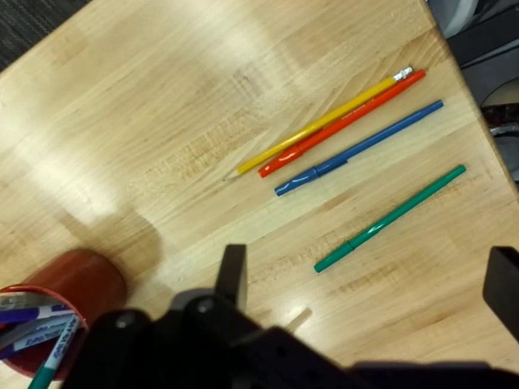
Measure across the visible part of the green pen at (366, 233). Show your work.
True span ≈ 15.4 cm
Opposite edges: (314, 270), (465, 167)
Span in pixels = √((465 - 314)² + (270 - 167)²) = 183 px
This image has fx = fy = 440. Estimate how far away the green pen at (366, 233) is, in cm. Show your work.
Distance from the camera = focal length · true span / span in pixels = 440 · 15.4 / 183 = 37.0 cm
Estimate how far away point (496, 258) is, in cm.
15.4
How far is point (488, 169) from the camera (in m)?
0.360
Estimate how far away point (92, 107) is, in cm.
36.7
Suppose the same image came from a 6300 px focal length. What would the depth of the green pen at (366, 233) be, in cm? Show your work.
Distance from the camera = focal length · true span / span in pixels = 6300 · 15.4 / 183 = 530.2 cm
